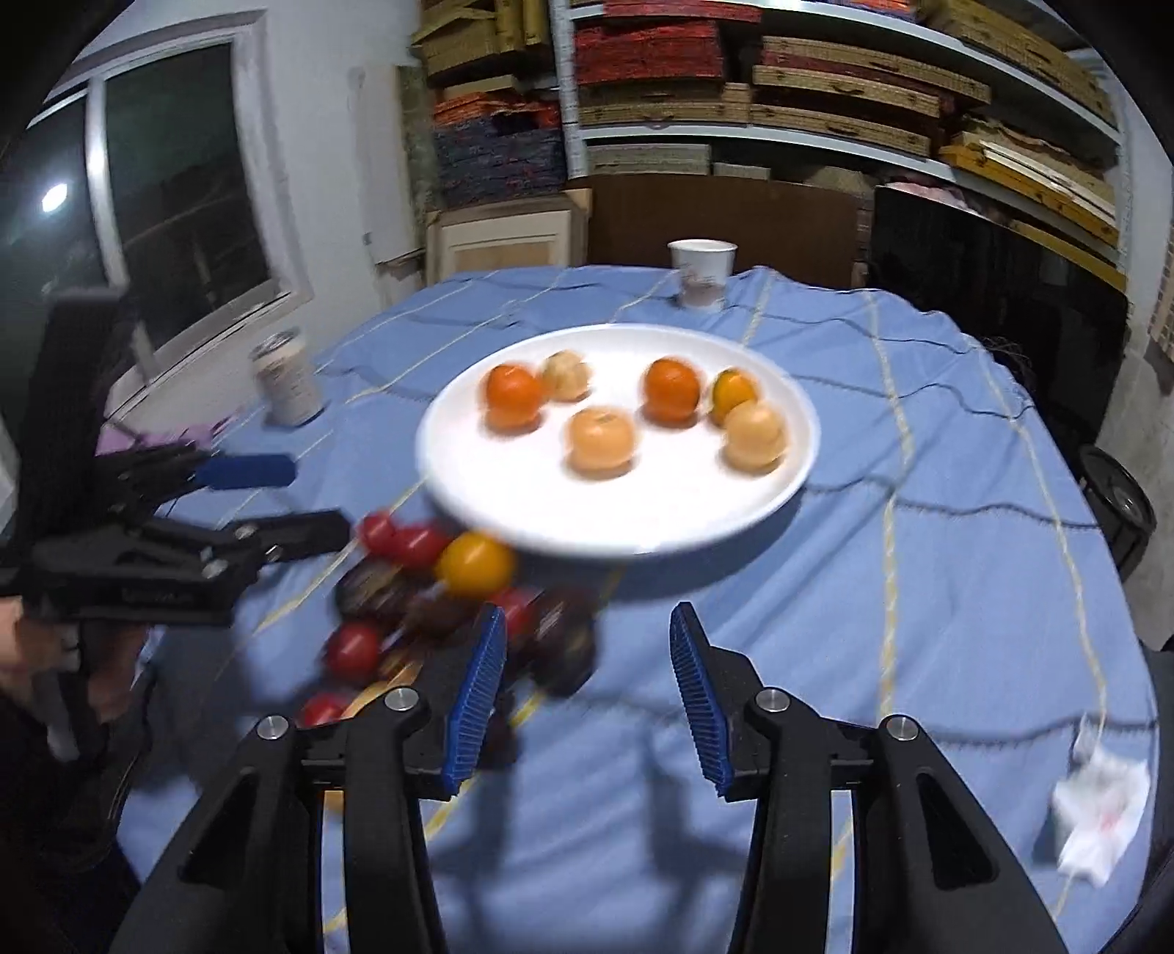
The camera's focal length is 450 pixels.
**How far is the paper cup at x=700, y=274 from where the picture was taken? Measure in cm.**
46.7 cm.

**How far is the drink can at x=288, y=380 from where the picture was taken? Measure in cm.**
35.9 cm.

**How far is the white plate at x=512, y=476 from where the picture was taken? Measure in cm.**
28.3 cm.

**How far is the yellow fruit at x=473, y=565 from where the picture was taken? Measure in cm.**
20.2 cm.

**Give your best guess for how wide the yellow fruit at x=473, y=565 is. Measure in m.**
0.036 m.

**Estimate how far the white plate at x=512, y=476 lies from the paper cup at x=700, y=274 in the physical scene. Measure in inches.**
14.0 in.

